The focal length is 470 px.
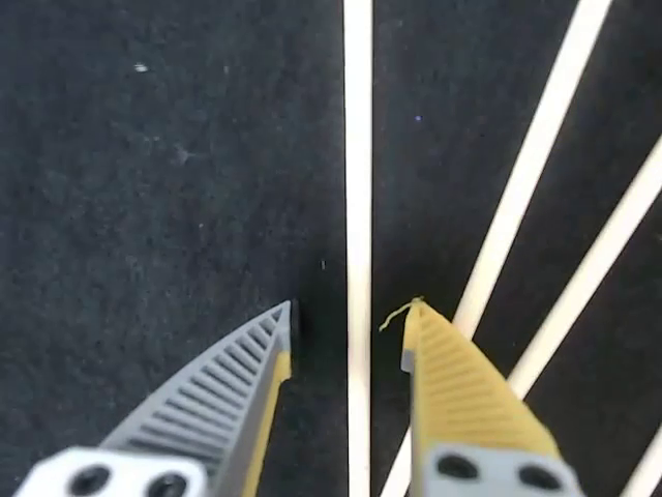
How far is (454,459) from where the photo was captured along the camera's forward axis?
3.00 inches
